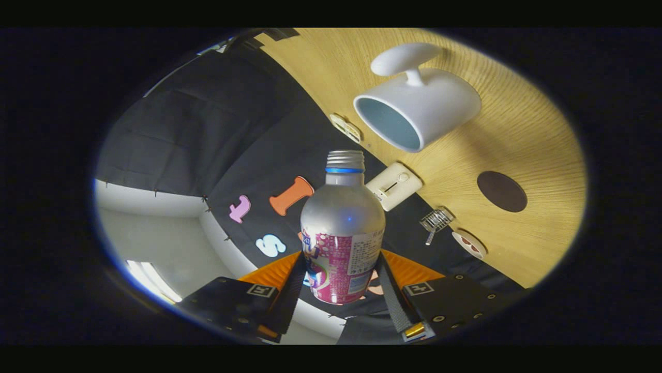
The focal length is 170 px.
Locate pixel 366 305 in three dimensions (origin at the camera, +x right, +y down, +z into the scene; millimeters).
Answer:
(211, 861, 881)

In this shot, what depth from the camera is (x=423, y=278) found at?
0.278 feet

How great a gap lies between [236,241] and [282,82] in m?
1.274

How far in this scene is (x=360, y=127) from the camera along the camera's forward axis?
1.629 ft

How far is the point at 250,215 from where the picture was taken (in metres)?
1.042

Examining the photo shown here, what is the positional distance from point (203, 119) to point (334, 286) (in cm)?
91.7

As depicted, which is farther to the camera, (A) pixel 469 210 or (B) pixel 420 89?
(A) pixel 469 210

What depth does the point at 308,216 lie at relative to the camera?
0.365 feet

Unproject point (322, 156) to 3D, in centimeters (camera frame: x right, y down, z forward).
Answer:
(-6.5, -23.0, 90.6)

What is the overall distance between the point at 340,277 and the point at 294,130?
984 mm

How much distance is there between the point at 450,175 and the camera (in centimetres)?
27.0

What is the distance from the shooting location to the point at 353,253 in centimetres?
10.5

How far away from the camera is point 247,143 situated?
940mm

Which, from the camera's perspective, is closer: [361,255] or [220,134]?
[361,255]

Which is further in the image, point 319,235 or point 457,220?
point 457,220

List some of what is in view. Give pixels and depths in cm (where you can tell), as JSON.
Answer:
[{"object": "small round dish", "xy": [468, 244]}, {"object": "silver bottle", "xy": [342, 228], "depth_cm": 10.0}, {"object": "wooden table", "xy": [517, 129]}, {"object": "dark round coaster", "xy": [501, 191]}, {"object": "white mug", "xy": [421, 109], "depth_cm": 8.1}, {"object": "little wire holder", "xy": [436, 221]}]

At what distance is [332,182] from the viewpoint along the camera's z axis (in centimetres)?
11.4

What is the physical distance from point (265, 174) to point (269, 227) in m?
0.389
